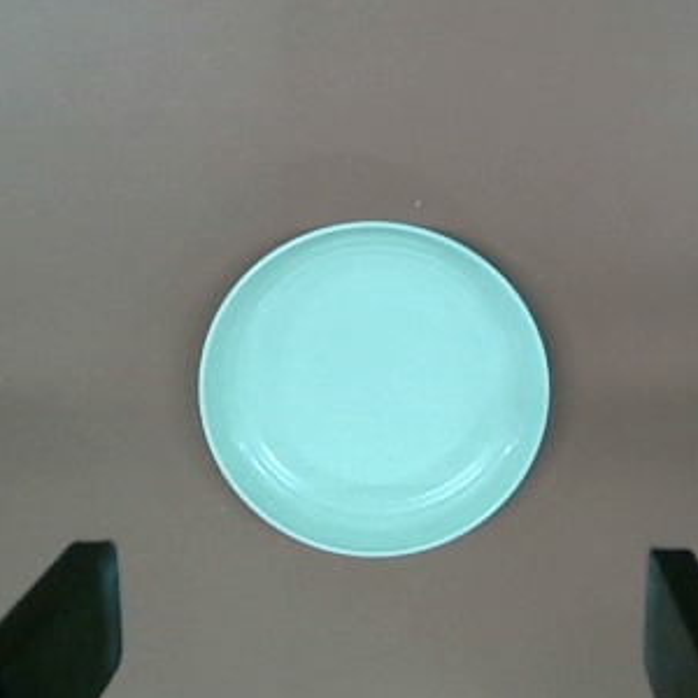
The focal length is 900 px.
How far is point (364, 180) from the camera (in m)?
0.517
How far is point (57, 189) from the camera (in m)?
0.515
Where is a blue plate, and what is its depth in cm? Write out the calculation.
Position in the image: (375, 364)
Opposite edges: (198, 388), (547, 388)
Span in pixels = 547 - 198 = 349 px
Physical span ≈ 19.9 cm
Depth = focal length × physical span / span in pixels = 900 × 19.9 / 349 = 51.3 cm
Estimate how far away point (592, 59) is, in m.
0.508
